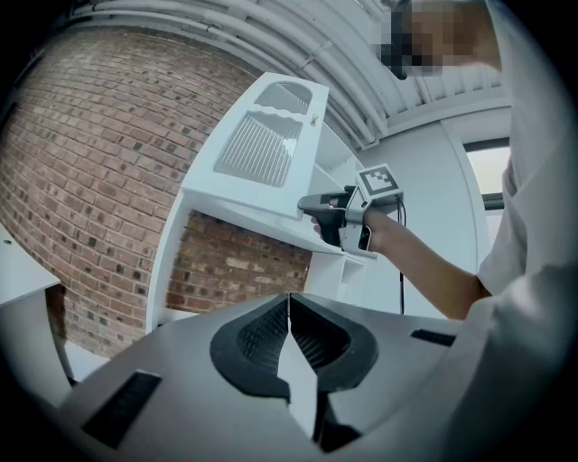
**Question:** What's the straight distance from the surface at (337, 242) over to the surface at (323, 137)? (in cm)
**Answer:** Best guess: 72.7 cm.

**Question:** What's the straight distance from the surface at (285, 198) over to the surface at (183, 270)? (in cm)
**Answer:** Best guess: 55.7 cm.

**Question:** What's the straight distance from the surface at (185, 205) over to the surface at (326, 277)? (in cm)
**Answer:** Best guess: 70.6 cm.

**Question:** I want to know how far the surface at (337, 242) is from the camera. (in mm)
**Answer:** I'd say 269 mm.

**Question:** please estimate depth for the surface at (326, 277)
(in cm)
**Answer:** About 69.5 cm.

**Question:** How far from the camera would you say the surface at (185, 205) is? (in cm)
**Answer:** The camera is 35.6 cm from the surface at (185, 205).

